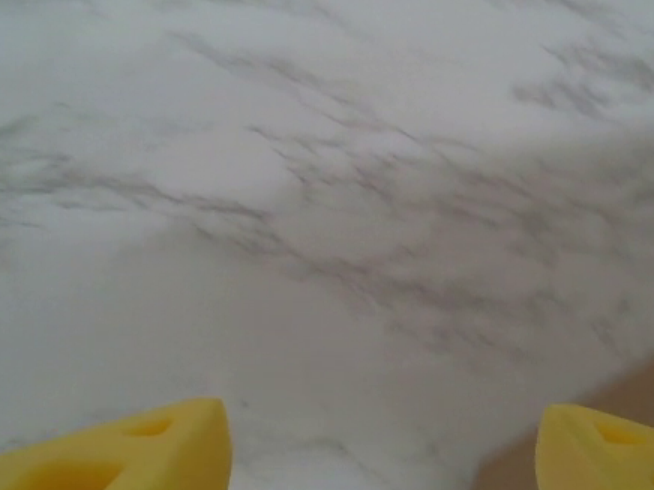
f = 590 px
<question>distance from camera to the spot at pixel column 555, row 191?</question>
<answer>approx. 30.9 cm</answer>
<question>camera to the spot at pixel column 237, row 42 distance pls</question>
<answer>approx. 34.0 cm</answer>
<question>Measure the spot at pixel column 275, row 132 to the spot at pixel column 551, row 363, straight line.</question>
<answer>approx. 17.8 cm</answer>
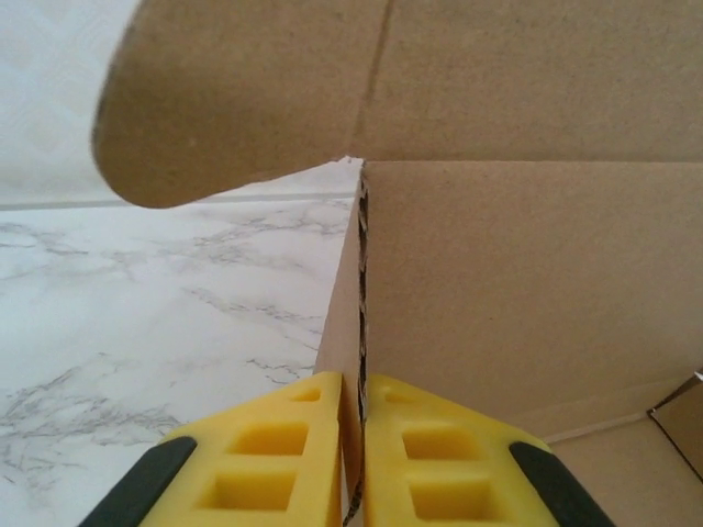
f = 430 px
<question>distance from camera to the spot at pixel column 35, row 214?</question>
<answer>approx. 36.2 cm</answer>
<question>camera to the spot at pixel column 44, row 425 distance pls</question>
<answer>approx. 24.1 cm</answer>
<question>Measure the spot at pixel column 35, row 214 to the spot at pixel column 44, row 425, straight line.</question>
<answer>approx. 20.3 cm</answer>
